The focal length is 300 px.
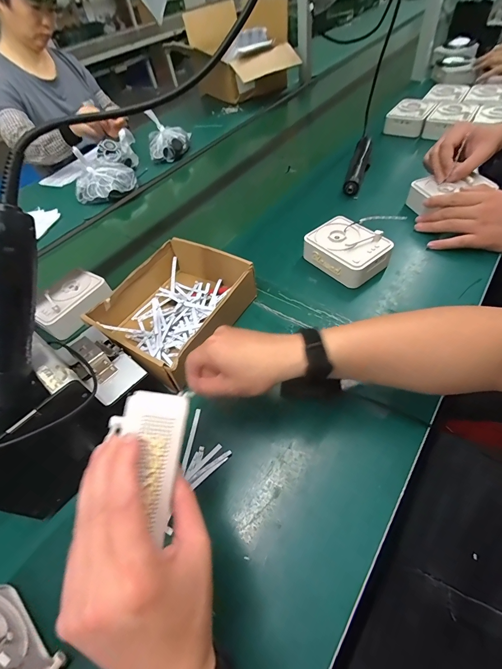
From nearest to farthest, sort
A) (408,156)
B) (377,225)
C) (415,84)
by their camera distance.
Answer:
(377,225)
(408,156)
(415,84)

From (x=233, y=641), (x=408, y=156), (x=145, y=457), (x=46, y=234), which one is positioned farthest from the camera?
(x=408, y=156)

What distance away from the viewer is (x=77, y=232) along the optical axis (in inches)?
30.35

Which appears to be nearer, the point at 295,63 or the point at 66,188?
the point at 66,188

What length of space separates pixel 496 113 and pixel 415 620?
1.004 m

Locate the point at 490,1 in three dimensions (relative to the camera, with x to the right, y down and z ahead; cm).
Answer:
(86.0, -119.4, 109.3)

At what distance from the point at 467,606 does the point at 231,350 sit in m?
0.402

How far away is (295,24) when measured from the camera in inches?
46.99

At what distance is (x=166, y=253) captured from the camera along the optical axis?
0.536 metres

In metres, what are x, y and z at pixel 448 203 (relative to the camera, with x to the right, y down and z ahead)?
(0.346, -0.230, 0.535)

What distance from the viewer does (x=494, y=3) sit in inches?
42.86

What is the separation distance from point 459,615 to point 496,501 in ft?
0.454

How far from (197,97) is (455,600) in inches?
70.23

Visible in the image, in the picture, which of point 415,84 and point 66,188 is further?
point 415,84

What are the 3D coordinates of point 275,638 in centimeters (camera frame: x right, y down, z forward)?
(2.2, 27.0, 27.0)

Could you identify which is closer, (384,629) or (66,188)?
(384,629)

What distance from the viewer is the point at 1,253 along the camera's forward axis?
0.238 meters

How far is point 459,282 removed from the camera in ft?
1.624

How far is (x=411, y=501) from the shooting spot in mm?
423

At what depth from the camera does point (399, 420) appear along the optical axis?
0.361 meters

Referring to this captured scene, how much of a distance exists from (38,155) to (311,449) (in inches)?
45.82

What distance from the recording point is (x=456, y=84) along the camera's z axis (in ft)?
2.841

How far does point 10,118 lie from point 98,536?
1253 mm
